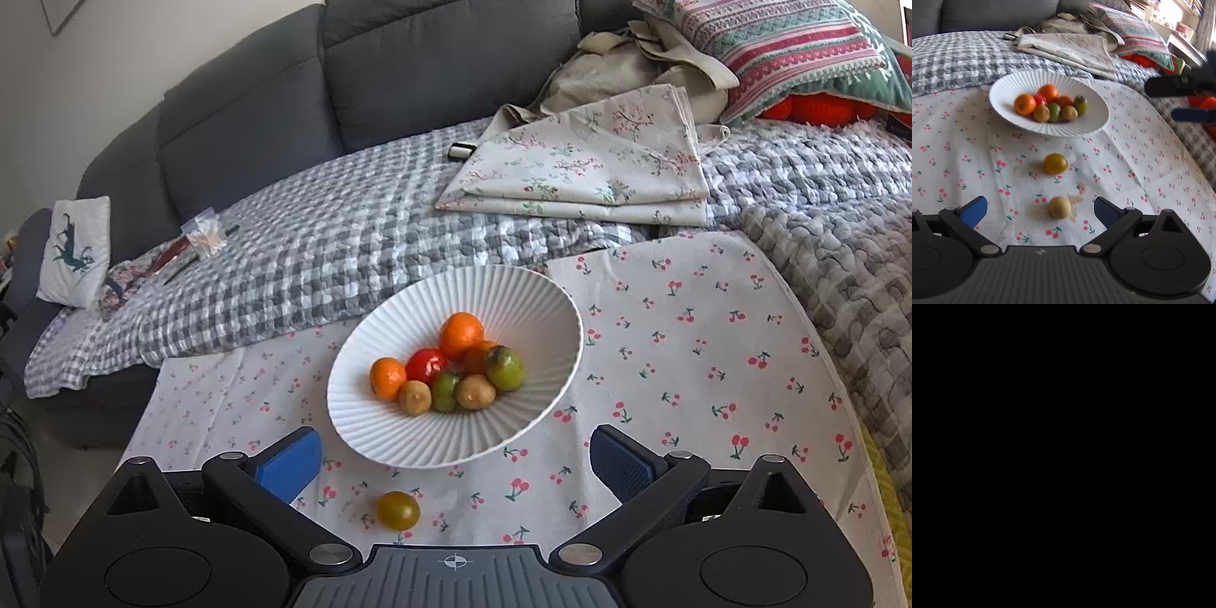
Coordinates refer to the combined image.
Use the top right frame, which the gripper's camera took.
Q: What's the z-distance of the cherry-print cloth at (926, 163) from the camera? Report lengths in inches. Roughly is fine.
A: 8 in
Q: Can you estimate how wide the tan round fruit at (1060, 207) actually is? Report lengths in inches. Roughly is fine.
A: 1 in
Q: Tell me how far into the scene the tan round fruit at (1060, 207) sits, measured from the camera. Report lengths in inches. Roughly is fine.
A: 7 in
Q: How far does the yellow-green fruit at (1056, 163) lie from the point of view of this shot? Report lengths in inches. Roughly is fine.
A: 9 in
